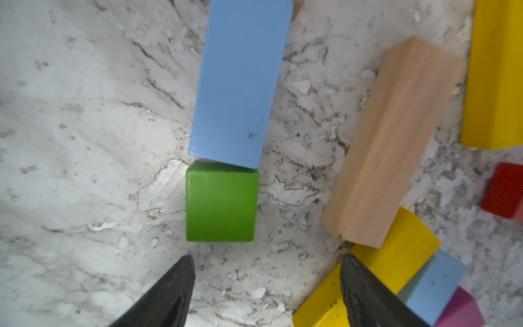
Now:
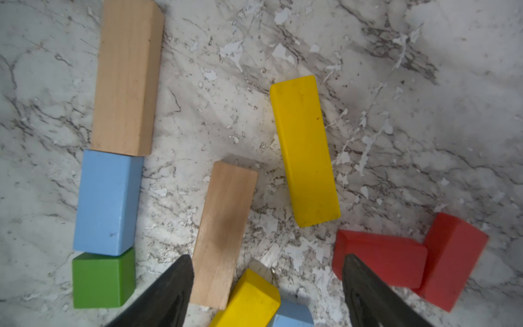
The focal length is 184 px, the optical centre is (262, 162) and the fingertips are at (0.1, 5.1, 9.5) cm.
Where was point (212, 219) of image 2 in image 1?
[394, 125]
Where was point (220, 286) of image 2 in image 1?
[381, 219]
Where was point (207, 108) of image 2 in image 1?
out of view
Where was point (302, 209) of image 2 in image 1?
[502, 125]
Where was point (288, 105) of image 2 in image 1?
out of view
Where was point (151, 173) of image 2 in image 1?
[291, 53]
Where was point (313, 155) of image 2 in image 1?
out of view
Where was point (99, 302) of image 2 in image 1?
[224, 233]
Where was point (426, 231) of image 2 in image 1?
out of view
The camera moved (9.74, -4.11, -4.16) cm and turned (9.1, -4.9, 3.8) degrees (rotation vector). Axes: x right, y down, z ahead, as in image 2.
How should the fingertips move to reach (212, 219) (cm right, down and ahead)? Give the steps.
Same point in image 1: (394, 125)
Lens distortion: small
Without the rotation = (394, 125) rotated by (-9.1, 4.9, -3.8) degrees = (414, 144)
Parallax in x = 414 - 212 = 202 px
Pixels from centre = 414 - 262 = 152 px
Depth = (focal length · move right - pixels from centre · move ahead) / parallax = (184 · 9.74 - 152 · (-4.16)) / 202 = (1792.16 - (-632.32)) / 202 = 2424.48 / 202 = 12.0 cm
Right of the camera ≈ -3.3 cm
Down from the camera ≈ 3.5 cm
Offset = (right, down, depth) - fingertips = (-3.3, 3.5, 12.0) - (0.1, 5.1, 9.5) = (-3.4, -1.6, 2.5) cm
Between the fingers? no
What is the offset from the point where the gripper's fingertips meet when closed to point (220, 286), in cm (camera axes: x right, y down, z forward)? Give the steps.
Same point in image 1: (381, 219)
Lens distortion: small
Without the rotation = (381, 219) rotated by (-9.1, 4.9, -3.8) degrees = (419, 248)
Parallax in x = 419 - 220 = 199 px
Pixels from centre = 419 - 262 = 157 px
Depth = (focal length · move right - pixels from centre · move ahead) / parallax = (184 · 9.74 - 157 · (-4.16)) / 199 = (1792.16 - (-653.12)) / 199 = 2445.28 / 199 = 12.3 cm
Right of the camera ≈ -2.9 cm
Down from the camera ≈ 7.8 cm
Offset = (right, down, depth) - fingertips = (-2.9, 7.8, 12.3) - (0.1, 5.1, 9.5) = (-3.0, 2.7, 2.8) cm
Between the fingers? no
